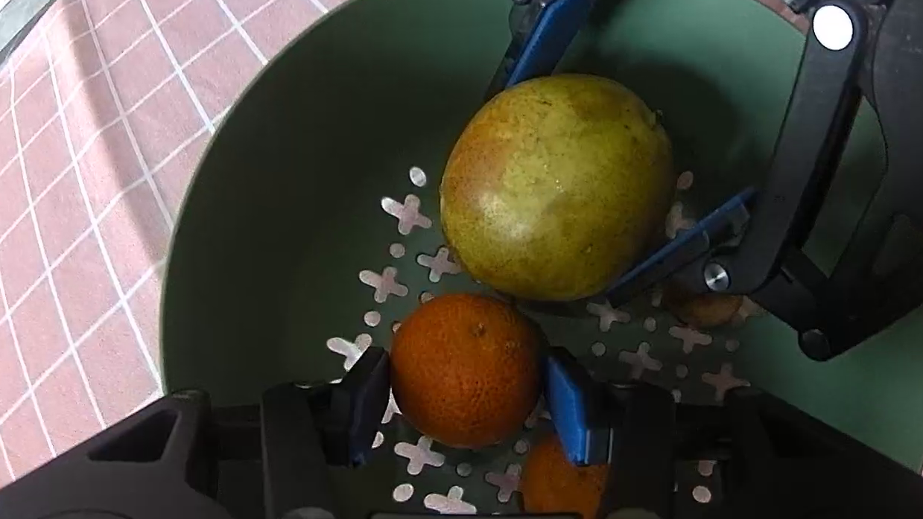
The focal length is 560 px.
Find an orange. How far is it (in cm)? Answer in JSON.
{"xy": [466, 367], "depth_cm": 14.2}
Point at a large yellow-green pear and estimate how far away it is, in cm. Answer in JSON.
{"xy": [554, 185], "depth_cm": 13.1}
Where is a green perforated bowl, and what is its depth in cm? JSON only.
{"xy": [290, 208], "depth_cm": 16.5}
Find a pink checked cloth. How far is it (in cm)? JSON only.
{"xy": [59, 148], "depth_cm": 24.7}
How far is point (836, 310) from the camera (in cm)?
9.1
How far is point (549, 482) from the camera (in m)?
0.144
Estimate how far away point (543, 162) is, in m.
0.132
